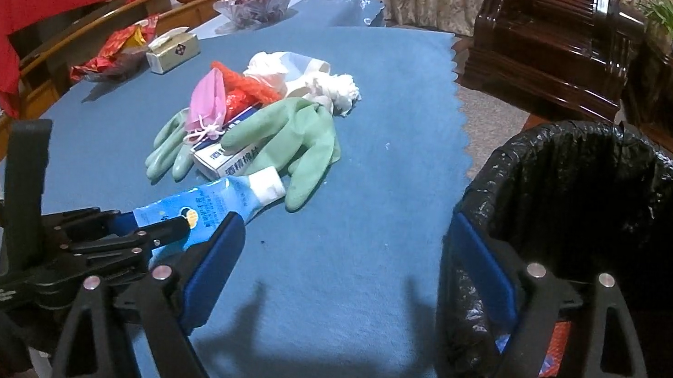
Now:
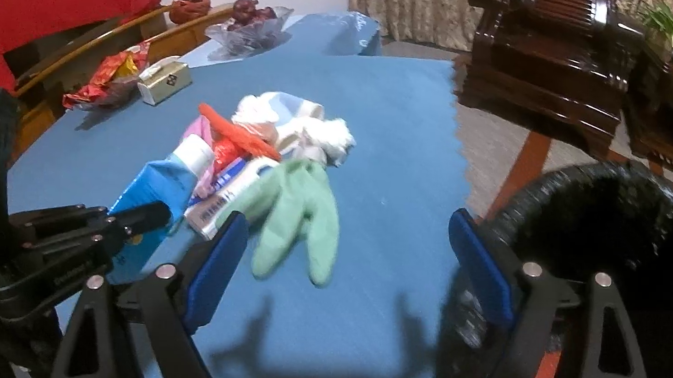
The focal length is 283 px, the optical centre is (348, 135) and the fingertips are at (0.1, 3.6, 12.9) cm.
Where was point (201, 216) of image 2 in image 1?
[212, 155]
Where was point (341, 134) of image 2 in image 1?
[349, 87]
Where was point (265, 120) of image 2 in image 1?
[277, 72]
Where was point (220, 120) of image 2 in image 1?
[232, 73]
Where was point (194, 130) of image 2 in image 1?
[206, 83]
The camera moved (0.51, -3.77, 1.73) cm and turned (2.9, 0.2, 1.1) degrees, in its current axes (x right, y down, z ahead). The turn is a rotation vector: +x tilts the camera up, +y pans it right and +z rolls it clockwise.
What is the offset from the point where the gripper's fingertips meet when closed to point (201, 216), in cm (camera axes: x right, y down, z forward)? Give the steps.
Match in image 1: (212, 155)
Lens distortion: too large to triangulate
Depth ≈ 21.5 cm
Right of the camera ≈ -12.8 cm
Down from the camera ≈ 7.1 cm
Offset = (right, down, depth) − fingertips = (-12.8, 7.1, 21.5) − (0.1, 3.6, 12.9) = (-12.9, 3.5, 8.6) cm
Between the fingers? no
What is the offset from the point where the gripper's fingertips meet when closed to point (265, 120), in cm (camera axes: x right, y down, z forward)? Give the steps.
Match in image 1: (277, 72)
Lens distortion: too large to triangulate
Depth ≈ 29.5 cm
Right of the camera ≈ -8.9 cm
Down from the camera ≈ -1.6 cm
Offset = (right, down, depth) − fingertips = (-8.9, -1.6, 29.5) − (0.1, 3.6, 12.9) = (-9.0, -5.2, 16.6) cm
Between the fingers? no
